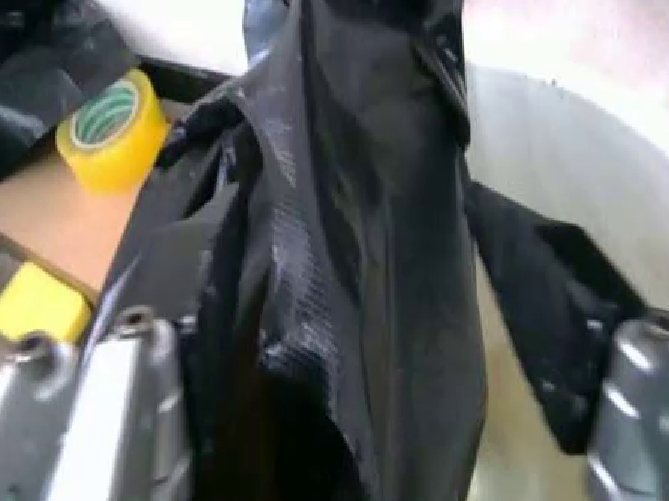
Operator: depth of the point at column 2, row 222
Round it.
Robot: roughly 56 centimetres
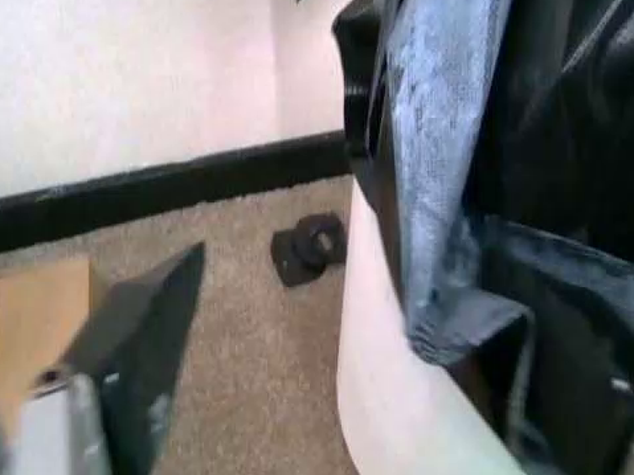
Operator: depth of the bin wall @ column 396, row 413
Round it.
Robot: roughly 27 centimetres
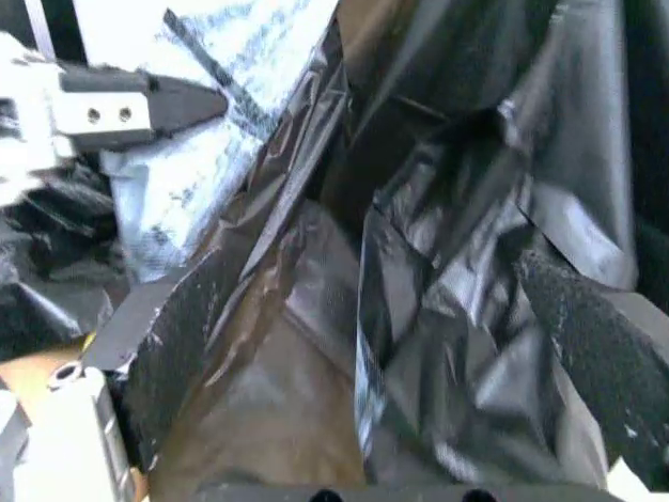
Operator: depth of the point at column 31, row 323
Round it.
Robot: roughly 56 centimetres
